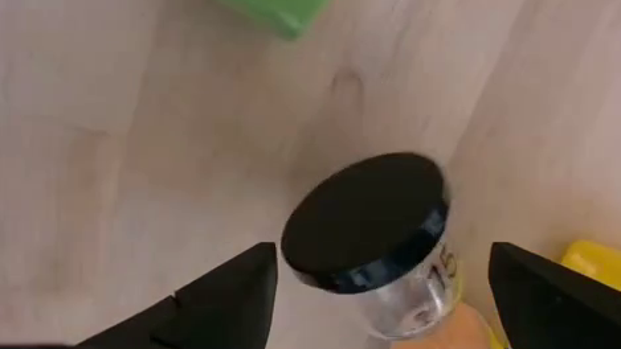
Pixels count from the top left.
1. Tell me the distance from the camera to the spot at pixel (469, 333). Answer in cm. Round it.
Roughly 11 cm
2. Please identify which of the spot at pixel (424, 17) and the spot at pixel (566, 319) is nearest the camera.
The spot at pixel (566, 319)
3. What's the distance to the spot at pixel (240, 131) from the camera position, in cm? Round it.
Roughly 11 cm
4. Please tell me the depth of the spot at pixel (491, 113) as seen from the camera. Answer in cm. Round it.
Roughly 12 cm
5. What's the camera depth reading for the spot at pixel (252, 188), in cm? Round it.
Roughly 11 cm
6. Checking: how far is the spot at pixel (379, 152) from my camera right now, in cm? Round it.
Roughly 12 cm
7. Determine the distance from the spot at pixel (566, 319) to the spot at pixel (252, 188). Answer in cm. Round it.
Roughly 8 cm
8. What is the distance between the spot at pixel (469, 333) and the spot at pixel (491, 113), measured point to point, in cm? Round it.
Roughly 6 cm
